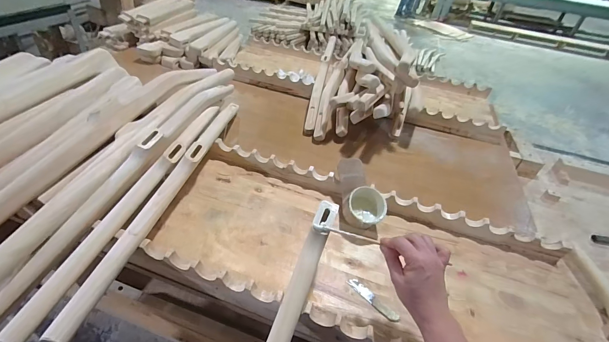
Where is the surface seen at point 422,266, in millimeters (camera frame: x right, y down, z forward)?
(153, 126, 408)

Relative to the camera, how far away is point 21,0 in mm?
1481

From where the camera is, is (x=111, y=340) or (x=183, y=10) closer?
(x=111, y=340)

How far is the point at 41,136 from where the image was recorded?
0.68 metres

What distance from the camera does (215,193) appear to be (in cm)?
70.4

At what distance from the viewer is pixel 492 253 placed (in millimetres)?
666

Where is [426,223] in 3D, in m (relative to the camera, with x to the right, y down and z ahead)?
(0.279, 0.122, 0.718)

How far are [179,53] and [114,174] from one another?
2.597ft

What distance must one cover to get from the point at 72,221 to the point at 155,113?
31.5cm

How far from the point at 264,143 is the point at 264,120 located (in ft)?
0.41

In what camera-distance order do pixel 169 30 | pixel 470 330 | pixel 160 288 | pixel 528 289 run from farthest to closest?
pixel 169 30 → pixel 160 288 → pixel 528 289 → pixel 470 330

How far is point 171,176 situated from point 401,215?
506 millimetres

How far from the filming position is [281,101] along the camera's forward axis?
113.7 centimetres

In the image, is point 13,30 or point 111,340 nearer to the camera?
point 111,340

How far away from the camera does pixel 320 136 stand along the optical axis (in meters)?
0.94

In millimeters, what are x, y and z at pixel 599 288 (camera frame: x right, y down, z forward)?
(722, 290, 778)

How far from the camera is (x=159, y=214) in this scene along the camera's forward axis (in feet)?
1.89

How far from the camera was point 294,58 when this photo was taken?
1370 mm

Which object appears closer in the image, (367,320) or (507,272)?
(367,320)

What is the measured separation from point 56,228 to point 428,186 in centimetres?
80.1

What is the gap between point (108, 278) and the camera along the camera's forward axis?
18.05 inches

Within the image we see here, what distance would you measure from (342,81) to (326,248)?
696mm

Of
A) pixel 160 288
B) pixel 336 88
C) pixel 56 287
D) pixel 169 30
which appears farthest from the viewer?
pixel 169 30
